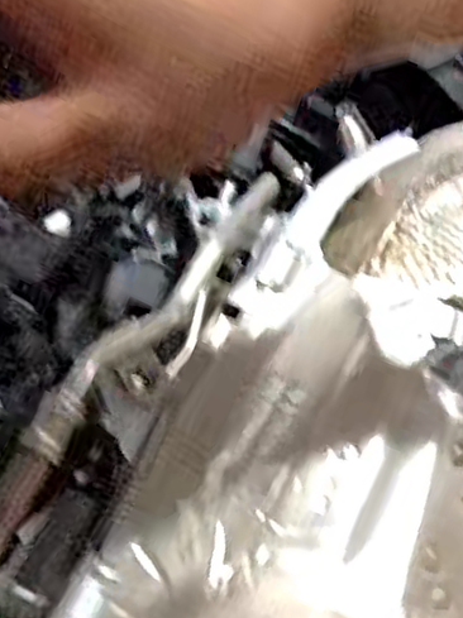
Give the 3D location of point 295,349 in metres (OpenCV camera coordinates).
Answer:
(0.025, 0.016, 0.322)

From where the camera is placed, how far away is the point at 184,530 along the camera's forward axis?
29.3 centimetres

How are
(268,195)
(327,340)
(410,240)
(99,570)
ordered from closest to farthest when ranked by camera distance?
(99,570) → (327,340) → (410,240) → (268,195)

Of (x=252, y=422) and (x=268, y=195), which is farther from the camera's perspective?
(x=268, y=195)

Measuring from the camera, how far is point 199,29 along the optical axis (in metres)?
0.199

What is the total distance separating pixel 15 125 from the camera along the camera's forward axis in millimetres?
204

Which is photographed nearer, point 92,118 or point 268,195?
point 92,118

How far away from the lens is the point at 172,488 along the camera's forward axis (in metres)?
0.303

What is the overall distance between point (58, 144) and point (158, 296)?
138 millimetres

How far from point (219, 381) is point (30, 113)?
146 millimetres

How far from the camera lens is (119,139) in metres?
0.207

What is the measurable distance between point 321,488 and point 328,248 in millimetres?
120

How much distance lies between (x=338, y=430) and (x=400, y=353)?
0.039 m

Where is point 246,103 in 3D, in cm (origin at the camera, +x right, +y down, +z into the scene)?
(0.4, -5.0, 21.0)

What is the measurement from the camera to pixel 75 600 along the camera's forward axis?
0.939ft

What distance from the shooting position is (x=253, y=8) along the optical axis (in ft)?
0.653

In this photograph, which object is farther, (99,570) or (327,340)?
(327,340)

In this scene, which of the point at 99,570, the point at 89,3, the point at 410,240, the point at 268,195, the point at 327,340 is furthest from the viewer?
the point at 268,195

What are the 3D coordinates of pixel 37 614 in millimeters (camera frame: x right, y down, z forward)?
(-76, 121, 334)

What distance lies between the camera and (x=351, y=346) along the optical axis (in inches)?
12.44

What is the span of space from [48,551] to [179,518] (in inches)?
3.01

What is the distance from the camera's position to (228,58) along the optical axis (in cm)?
20.3

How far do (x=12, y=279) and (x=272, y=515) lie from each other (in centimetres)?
13.3
